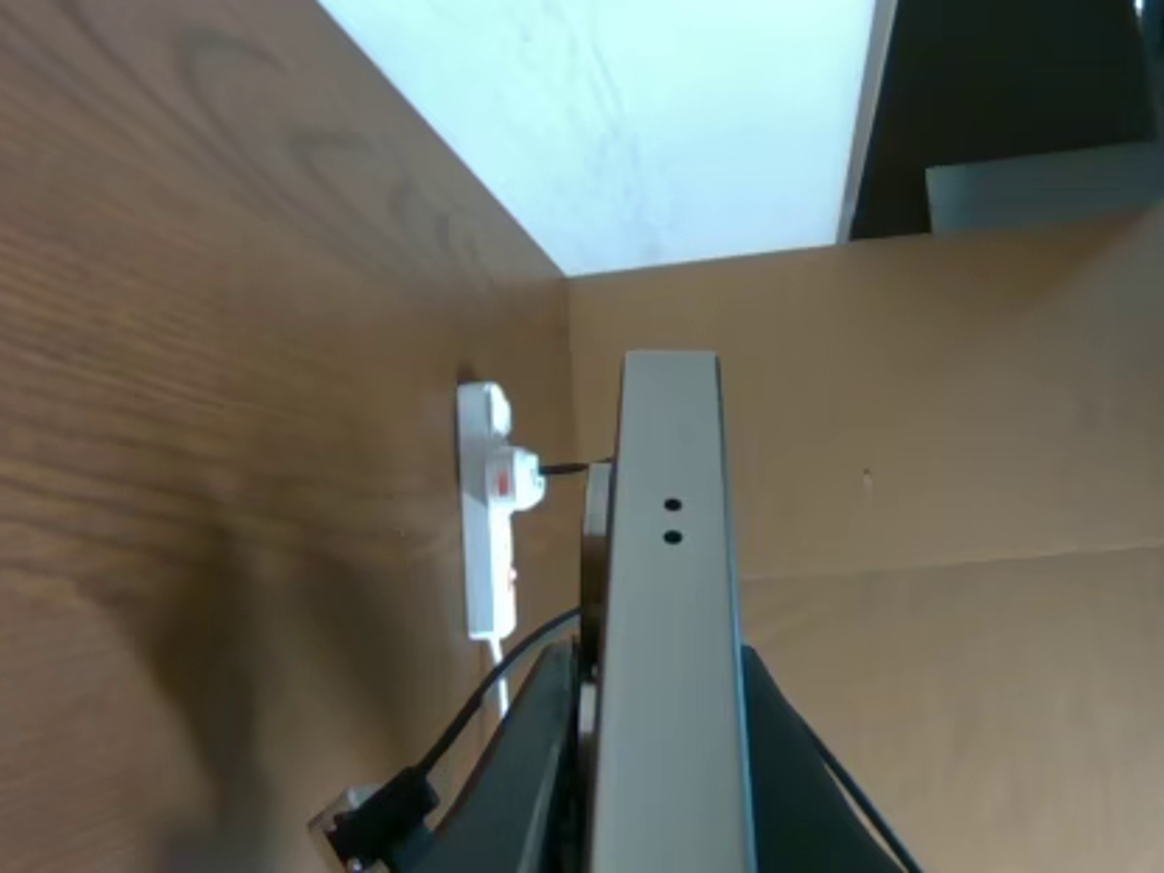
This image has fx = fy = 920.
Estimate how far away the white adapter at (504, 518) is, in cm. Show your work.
Real span ≈ 20.8 cm
Endpoints: (496, 386), (511, 633)
Span in the image = √((511 - 496)² + (633 - 386)²) = 247 px
Distance = focal length · real span / span in the image = 920 · 20.8 / 247 = 77.5 cm
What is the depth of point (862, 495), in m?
1.118
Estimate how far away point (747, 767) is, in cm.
6.9
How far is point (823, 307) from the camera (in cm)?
116.6
